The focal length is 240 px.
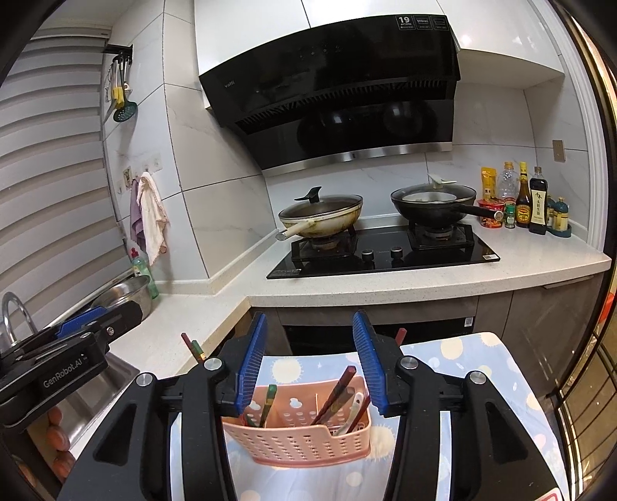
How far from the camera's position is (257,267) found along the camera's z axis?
91.2 cm

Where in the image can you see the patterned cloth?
(482,366)

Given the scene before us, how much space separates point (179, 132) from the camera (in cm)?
61.3

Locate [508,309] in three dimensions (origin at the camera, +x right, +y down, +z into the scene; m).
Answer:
(0.574, 0.146, 0.503)

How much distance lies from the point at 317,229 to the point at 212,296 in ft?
1.354

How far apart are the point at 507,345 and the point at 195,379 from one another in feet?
2.836

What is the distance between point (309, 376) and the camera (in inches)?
16.60

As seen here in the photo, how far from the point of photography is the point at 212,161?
78.1 cm

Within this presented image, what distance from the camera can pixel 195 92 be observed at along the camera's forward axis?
2.147 feet

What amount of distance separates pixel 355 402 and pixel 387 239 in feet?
2.348

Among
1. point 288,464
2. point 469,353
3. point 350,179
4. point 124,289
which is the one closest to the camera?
point 288,464

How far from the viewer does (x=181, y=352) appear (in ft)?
1.578

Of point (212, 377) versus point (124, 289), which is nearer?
point (212, 377)

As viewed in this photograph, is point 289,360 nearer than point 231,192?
Yes

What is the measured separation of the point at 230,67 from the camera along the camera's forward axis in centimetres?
59.5

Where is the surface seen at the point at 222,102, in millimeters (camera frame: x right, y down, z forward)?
(-323, -579, 704)

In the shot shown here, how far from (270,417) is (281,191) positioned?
1063 millimetres

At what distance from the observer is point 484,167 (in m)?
0.830
